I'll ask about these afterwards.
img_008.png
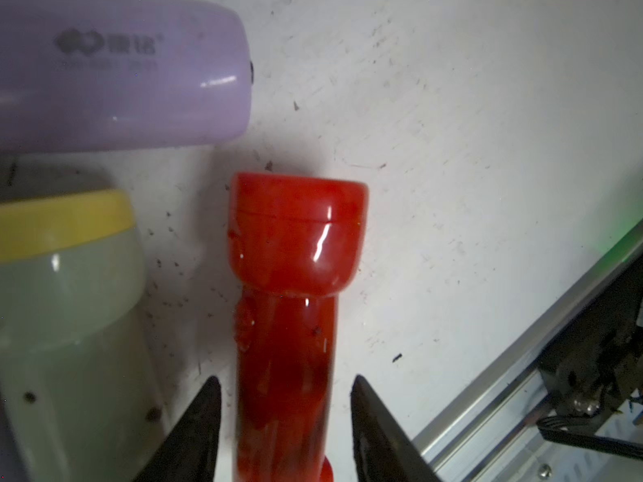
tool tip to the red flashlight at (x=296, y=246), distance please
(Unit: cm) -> 5.2 cm.
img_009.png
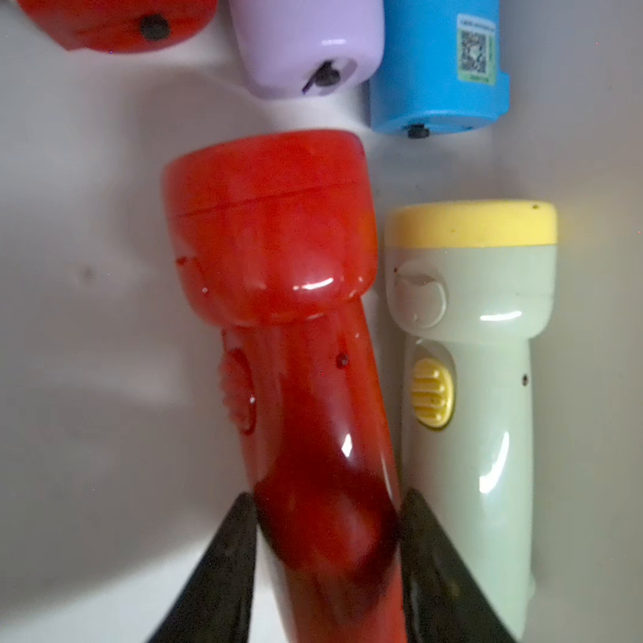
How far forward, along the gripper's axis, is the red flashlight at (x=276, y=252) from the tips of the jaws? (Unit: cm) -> 0.5 cm.
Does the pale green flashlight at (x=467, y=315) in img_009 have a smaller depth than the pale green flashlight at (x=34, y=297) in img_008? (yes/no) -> No.
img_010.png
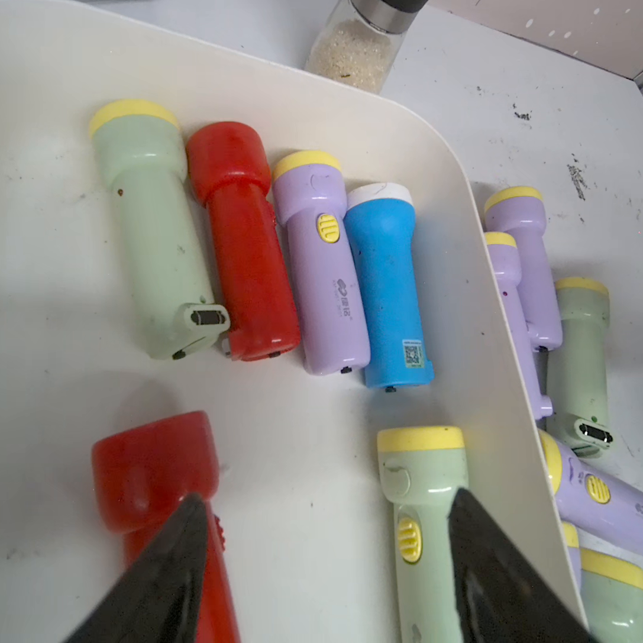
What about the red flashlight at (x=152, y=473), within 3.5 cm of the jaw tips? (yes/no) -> No.
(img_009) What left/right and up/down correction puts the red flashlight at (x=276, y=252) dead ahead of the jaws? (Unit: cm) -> 0.9 cm to the left; 5.9 cm up.
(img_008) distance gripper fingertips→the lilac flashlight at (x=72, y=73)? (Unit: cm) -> 10.2 cm.
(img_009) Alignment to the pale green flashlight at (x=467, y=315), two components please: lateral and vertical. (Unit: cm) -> 3.4 cm to the right; 3.8 cm up.
